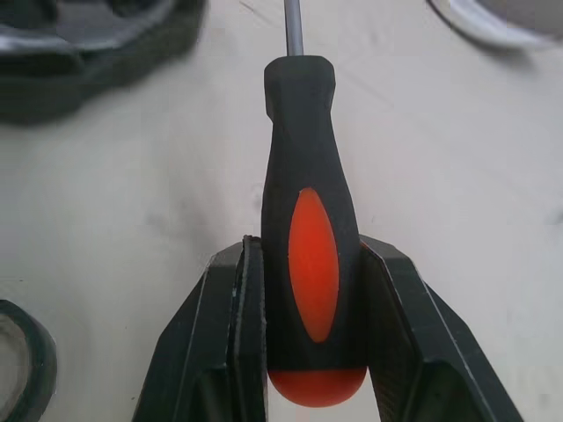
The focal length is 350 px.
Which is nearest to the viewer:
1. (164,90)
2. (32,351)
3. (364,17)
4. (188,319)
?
(188,319)

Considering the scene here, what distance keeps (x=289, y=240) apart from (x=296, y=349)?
0.023m

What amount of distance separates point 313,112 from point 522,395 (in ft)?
0.598

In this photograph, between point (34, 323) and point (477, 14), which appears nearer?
point (34, 323)

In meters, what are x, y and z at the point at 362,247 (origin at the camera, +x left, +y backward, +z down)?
(-0.020, -0.082, 0.009)

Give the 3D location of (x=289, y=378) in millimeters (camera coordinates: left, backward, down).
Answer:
(-2, -72, 36)

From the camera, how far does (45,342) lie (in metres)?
0.120

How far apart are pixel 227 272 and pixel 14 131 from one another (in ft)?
0.495

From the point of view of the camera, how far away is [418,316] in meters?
0.060

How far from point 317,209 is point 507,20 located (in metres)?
0.414

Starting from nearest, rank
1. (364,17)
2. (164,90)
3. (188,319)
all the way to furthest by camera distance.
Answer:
(188,319)
(164,90)
(364,17)

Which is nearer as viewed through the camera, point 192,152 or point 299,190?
point 299,190

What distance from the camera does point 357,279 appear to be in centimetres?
7.7

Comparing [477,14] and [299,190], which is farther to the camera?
[477,14]

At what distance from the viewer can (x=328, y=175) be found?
0.274 ft

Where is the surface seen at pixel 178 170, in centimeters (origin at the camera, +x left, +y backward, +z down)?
(5.2, -18.0, -2.0)

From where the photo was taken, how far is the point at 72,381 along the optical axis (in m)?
0.117

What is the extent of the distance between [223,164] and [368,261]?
128 millimetres

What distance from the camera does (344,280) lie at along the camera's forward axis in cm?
7.4

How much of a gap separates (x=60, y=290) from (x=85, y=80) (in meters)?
0.108

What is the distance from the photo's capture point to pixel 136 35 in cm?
18.7

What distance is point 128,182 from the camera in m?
0.168

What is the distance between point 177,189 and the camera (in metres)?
0.174
